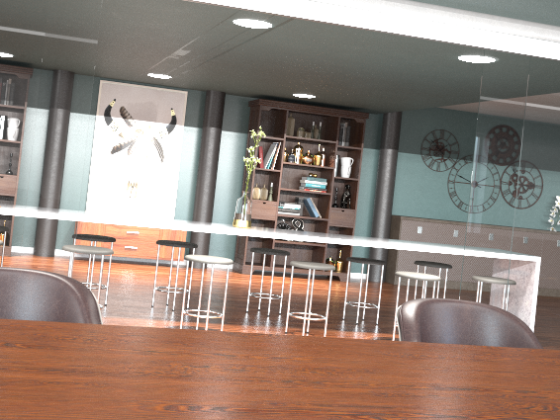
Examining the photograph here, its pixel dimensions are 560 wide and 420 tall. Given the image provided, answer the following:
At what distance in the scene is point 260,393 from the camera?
1.39m

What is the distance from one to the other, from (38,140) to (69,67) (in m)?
0.37

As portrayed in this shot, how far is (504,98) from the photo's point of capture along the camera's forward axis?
472 cm

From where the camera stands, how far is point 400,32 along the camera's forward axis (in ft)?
14.7

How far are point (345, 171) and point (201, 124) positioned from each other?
5.85 ft

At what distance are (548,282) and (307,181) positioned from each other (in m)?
5.48

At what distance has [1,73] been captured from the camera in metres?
3.95

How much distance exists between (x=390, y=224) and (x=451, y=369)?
8.99 m

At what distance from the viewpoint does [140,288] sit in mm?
7803

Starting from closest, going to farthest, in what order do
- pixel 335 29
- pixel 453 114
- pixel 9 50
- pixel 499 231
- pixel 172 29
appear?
pixel 9 50
pixel 499 231
pixel 335 29
pixel 172 29
pixel 453 114

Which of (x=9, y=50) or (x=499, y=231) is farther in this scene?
(x=499, y=231)

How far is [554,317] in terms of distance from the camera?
4.88m

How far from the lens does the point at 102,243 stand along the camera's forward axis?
956 centimetres

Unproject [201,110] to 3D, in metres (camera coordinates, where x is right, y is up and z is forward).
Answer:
(-0.91, 1.16, 10.15)

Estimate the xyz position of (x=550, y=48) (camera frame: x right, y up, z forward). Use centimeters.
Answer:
(147, 88, 476)

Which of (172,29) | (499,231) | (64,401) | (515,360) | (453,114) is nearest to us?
(64,401)

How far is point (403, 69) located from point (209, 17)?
197 cm

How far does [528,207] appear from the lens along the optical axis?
4.79 meters

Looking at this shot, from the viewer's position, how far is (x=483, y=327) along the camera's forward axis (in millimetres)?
2492

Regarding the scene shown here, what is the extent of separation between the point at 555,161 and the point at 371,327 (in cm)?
256

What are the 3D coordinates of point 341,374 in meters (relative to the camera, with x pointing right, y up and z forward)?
(0.11, -0.30, 1.60)

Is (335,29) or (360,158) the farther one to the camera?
(360,158)

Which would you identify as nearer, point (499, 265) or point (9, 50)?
point (9, 50)
